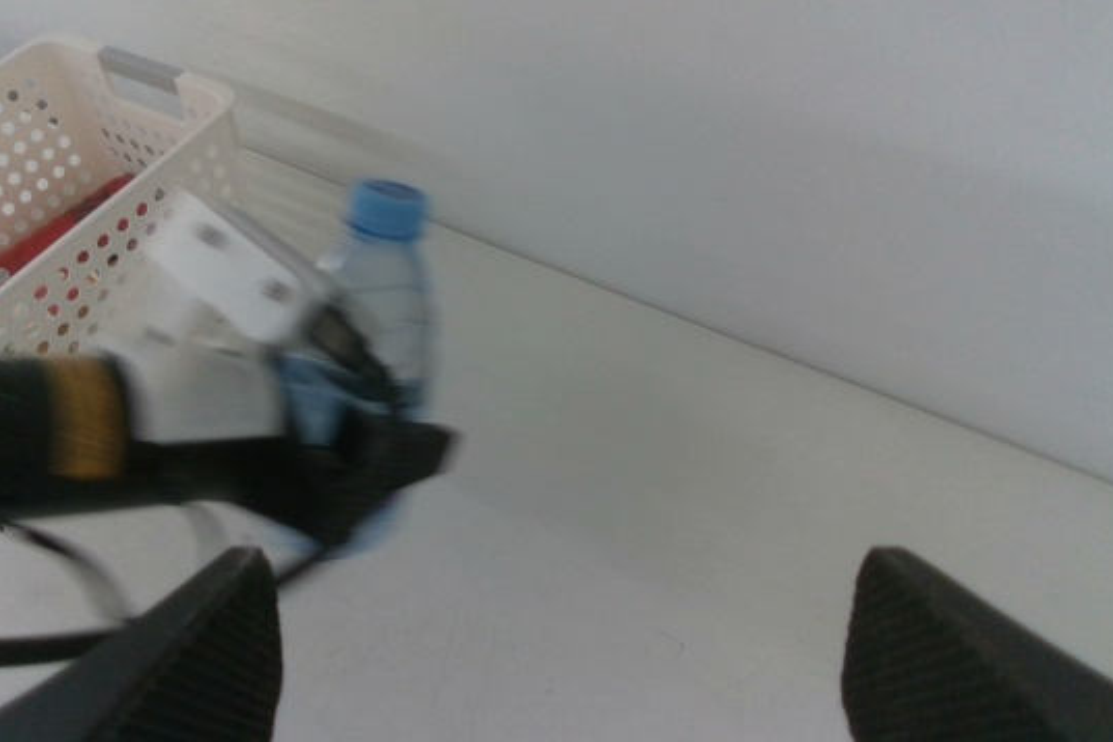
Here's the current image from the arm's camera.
the blue cap camera depth (cm) = 34.2
the blue cap physical width (cm) = 2.7
